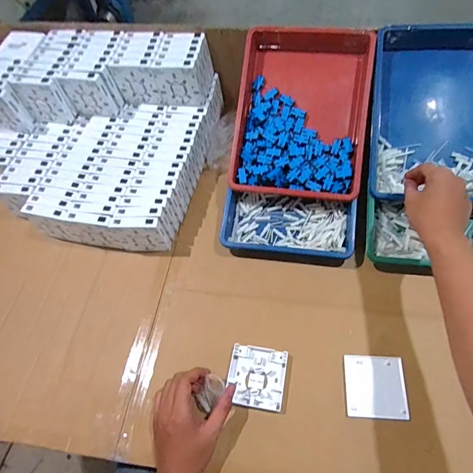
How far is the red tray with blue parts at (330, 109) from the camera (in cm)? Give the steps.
Edge pixels: (311, 27), (292, 196)
Actual size ≈ 31.7 cm
Size in the image = √((311 - 292)² + (196 - 27)²) = 170 px
Focal length ≈ 340 px
Depth = focal length × actual size / size in the image = 340 × 31.7 / 170 = 63.4 cm
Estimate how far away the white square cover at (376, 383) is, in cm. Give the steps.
Edge pixels: (344, 387), (405, 387)
Actual size ≈ 9.1 cm
Size in the image = 405 - 344 = 61 px
Depth = focal length × actual size / size in the image = 340 × 9.1 / 61 = 50.7 cm
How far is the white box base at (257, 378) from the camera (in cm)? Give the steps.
Edge pixels: (261, 347), (251, 408)
Actual size ≈ 9.6 cm
Size in the image = √((261 - 251)² + (408 - 347)²) = 62 px
Depth = focal length × actual size / size in the image = 340 × 9.6 / 62 = 52.6 cm
